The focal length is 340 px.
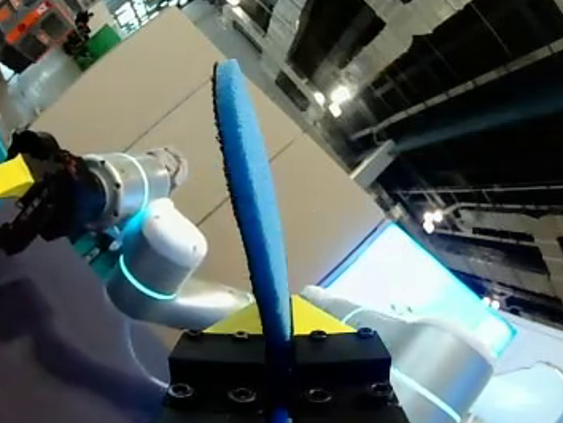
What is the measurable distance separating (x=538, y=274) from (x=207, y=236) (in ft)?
23.24

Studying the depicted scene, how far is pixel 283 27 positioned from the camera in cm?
655.8

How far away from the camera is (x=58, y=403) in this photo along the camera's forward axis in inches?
16.12

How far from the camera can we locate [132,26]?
6544 millimetres

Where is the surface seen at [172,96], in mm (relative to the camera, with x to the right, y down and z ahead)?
(-766, -787, 2160)

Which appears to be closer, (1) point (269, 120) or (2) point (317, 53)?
(1) point (269, 120)

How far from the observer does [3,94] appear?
240.6cm

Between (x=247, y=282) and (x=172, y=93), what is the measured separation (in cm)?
137.8

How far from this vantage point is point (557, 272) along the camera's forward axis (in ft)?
16.30

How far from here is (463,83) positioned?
4298mm

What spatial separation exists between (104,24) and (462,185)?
774.9 cm

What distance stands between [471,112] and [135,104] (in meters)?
4.57

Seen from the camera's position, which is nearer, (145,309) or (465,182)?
(145,309)

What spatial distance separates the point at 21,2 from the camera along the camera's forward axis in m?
2.23

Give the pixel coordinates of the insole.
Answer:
(252, 194)

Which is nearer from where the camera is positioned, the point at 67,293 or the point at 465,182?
the point at 67,293

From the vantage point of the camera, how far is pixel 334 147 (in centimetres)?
804.7

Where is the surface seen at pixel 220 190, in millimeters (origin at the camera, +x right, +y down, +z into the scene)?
(-392, -133, 2130)
